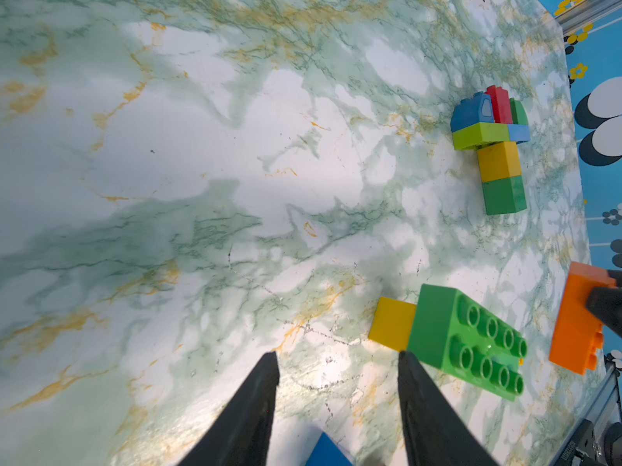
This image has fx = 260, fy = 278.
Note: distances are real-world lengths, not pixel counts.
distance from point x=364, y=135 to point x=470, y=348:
16.2 cm
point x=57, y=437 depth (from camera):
12.3 cm
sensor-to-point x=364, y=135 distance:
21.3 cm
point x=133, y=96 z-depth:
13.8 cm
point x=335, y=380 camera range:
18.9 cm
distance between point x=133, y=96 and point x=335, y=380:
20.3 cm
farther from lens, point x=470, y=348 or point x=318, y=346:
Point x=318, y=346
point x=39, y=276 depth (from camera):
12.1 cm
